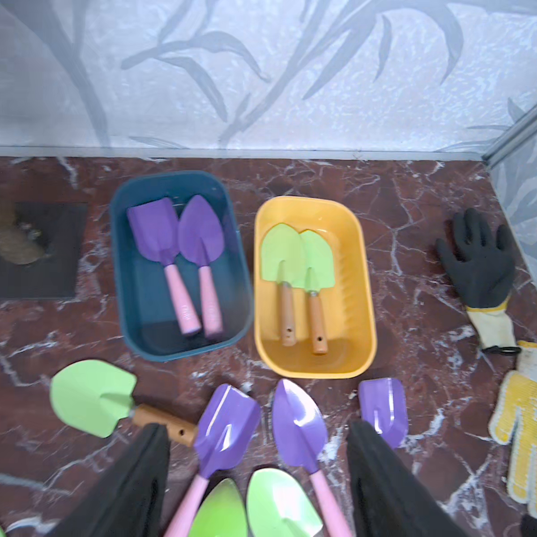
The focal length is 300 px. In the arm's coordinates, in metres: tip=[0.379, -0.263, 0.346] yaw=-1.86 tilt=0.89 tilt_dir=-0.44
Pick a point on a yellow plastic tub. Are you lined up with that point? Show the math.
Yellow plastic tub: at (348, 298)
Spot straight below the gripper: (209, 412)
Error right in the image ≈ 0.208 m
Error up in the image ≈ 0.153 m
Image right, in the arm's axes = (cos(yaw), sin(yaw)) = (cos(-1.86), sin(-1.86)) = (-0.285, -0.958)
Image up, in the arm's axes = (-sin(yaw), cos(yaw)) = (0.958, -0.285)
Move = error right * image right + error up * image up = 0.208 * (-0.285, -0.958) + 0.153 * (0.958, -0.285) = (0.087, -0.243) m
New position = tip + move = (0.379, -0.263) + (0.087, -0.243) = (0.466, -0.506) m
Length of the move = sqrt(0.087^2 + (-0.243)^2) = 0.258 m
Lined up (within 0.02 m)? 0.258 >= 0.02, so no
